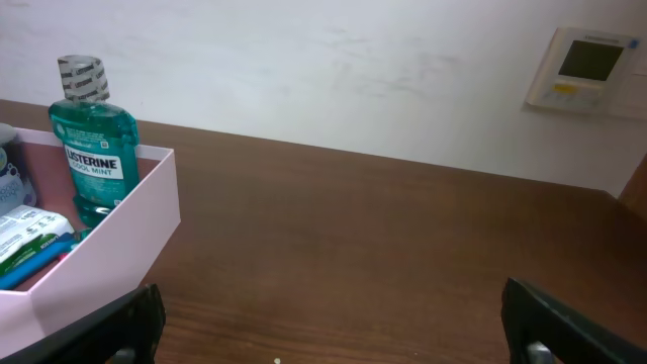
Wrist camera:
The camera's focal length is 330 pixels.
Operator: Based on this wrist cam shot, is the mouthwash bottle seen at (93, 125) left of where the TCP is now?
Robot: Yes
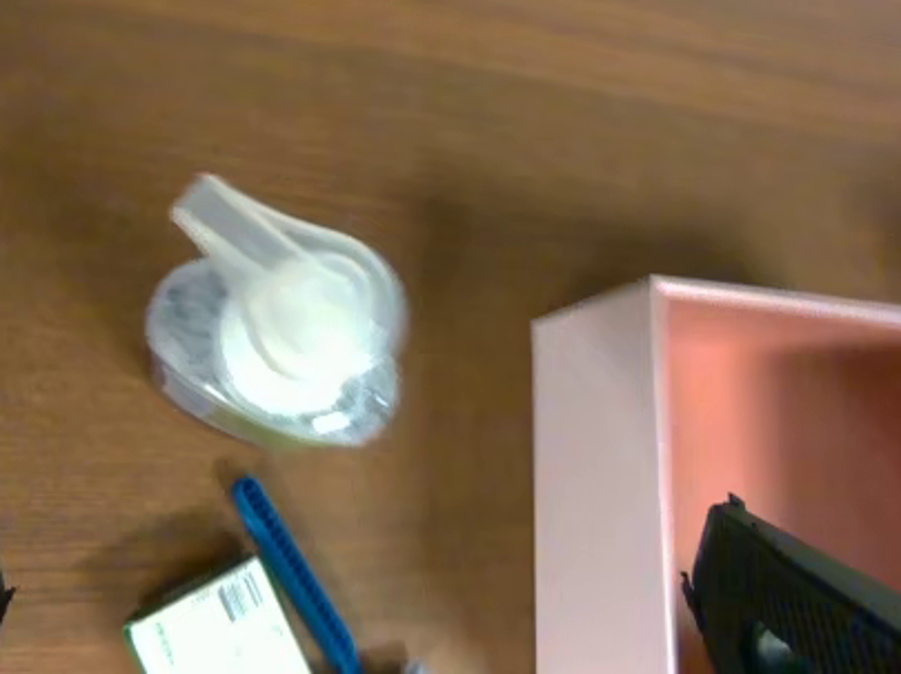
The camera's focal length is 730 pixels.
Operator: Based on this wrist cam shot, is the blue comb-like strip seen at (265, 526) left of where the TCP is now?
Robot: Yes
